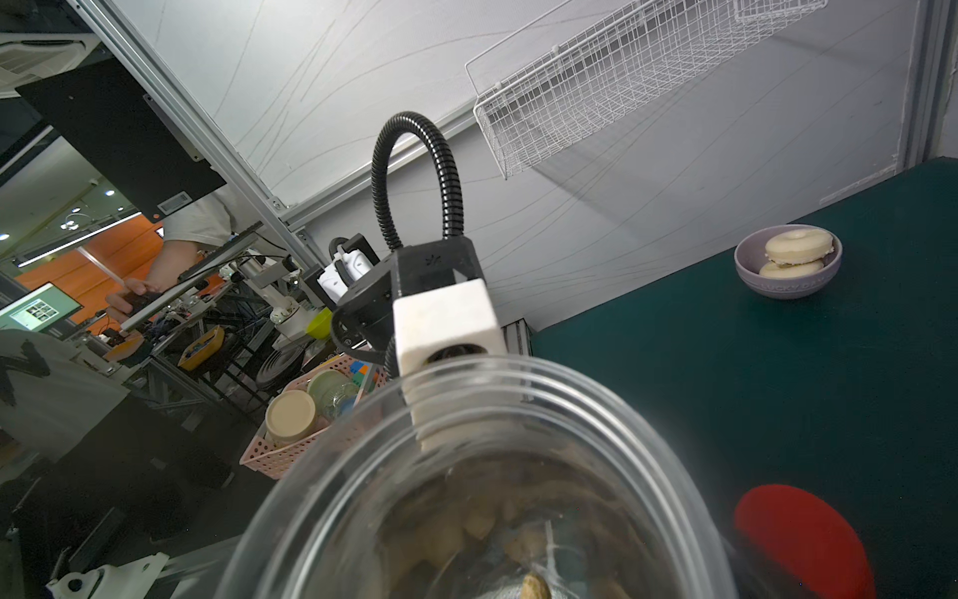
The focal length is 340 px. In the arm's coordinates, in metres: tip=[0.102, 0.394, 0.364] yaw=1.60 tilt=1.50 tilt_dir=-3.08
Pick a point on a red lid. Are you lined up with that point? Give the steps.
Red lid: at (804, 540)
Going straight down, the gripper lands: below the picture
Offset right in the picture ≈ 0.123 m
Offset up in the picture ≈ 0.055 m
Picture right, in the arm's axes = (cos(yaw), sin(yaw)) = (cos(1.60), sin(1.60)) = (-0.029, 1.000)
Picture up, in the arm's axes = (-sin(yaw), cos(yaw)) = (-1.000, -0.029)
Move = offset right * picture right + offset up * picture up = 0.123 * (-0.029, 1.000) + 0.055 * (-1.000, -0.029) = (-0.059, 0.121) m
Target = tip + move = (0.102, 0.394) + (-0.059, 0.121) = (0.043, 0.515) m
Length of the move = sqrt((-0.059)^2 + 0.121^2) = 0.135 m
Lined up (within 0.02 m)? 0.135 >= 0.02, so no
